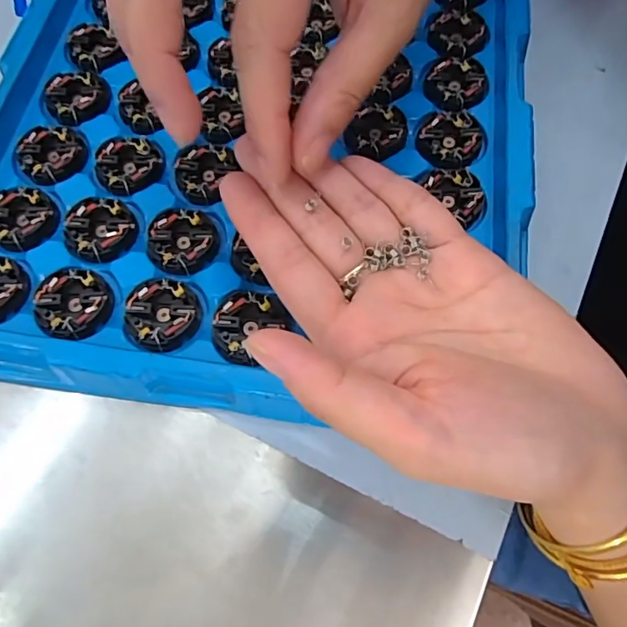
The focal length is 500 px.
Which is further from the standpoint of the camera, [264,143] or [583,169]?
[583,169]

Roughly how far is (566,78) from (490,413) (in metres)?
0.246

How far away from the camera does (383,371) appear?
0.159m

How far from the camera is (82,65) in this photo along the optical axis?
0.275 meters

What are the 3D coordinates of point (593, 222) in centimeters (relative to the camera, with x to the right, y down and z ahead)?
(14.1, -4.6, 25.1)

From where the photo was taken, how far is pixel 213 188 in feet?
0.791

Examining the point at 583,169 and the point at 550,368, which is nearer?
the point at 550,368

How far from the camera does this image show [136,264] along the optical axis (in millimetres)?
229

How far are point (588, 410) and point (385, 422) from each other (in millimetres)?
62

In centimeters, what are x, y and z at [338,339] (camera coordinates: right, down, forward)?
(0.8, 0.9, 16.8)

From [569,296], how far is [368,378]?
0.141 m

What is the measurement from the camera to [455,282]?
179 mm

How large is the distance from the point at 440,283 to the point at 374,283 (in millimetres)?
24

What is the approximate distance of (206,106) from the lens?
0.260 m

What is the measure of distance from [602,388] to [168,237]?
0.183 meters

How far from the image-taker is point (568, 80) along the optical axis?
0.293m

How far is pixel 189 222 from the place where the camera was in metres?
0.236

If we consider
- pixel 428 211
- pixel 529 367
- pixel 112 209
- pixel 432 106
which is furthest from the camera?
pixel 432 106

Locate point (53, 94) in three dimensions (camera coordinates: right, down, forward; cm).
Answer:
(-13.7, -11.5, 26.3)

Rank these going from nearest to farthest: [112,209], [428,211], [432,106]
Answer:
1. [428,211]
2. [112,209]
3. [432,106]

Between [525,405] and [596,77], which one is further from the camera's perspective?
[596,77]

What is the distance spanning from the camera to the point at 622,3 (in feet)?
1.014

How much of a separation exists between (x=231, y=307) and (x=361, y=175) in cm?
7.8
